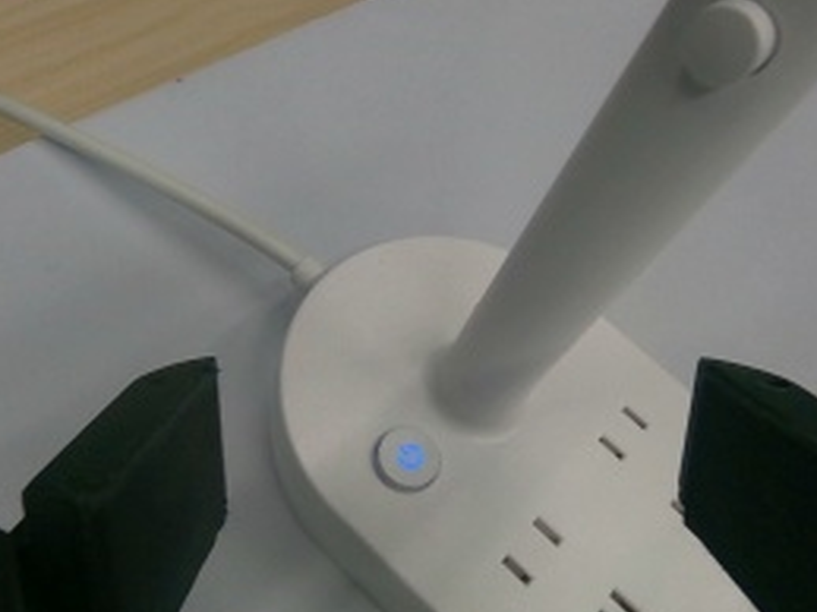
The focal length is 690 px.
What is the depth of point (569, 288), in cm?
12.2
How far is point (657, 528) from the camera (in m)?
0.17
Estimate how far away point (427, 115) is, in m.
0.27
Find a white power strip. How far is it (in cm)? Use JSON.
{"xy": [531, 566], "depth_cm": 15.9}
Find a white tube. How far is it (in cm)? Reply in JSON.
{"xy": [752, 33], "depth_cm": 7.6}
